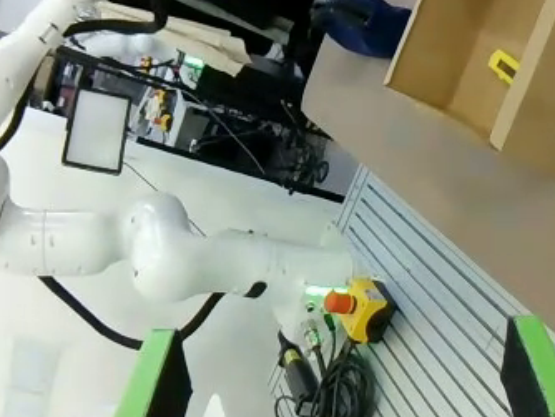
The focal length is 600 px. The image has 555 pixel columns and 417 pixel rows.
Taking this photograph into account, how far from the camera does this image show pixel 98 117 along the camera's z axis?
1.200m

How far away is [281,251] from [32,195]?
0.543m

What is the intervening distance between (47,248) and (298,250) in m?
0.430

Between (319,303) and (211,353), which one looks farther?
(211,353)

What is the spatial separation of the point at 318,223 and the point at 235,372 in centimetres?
40.9

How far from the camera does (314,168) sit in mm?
3498

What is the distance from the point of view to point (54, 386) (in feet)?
5.435

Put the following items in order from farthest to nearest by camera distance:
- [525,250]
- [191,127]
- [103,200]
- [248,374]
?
[191,127] > [248,374] > [103,200] > [525,250]

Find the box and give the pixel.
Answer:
(517, 34)

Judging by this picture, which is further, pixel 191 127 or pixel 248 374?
pixel 191 127

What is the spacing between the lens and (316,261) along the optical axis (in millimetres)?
1066

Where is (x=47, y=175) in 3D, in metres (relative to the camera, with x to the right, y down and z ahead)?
(-0.481, -0.063, 1.195)

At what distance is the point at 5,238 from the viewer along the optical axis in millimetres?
861

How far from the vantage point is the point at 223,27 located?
2110 mm

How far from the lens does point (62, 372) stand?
5.485 feet

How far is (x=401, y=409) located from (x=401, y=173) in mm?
367

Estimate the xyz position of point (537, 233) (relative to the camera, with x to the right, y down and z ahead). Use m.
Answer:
(0.238, 0.026, 0.518)

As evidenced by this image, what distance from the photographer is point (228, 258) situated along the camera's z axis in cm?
98.1
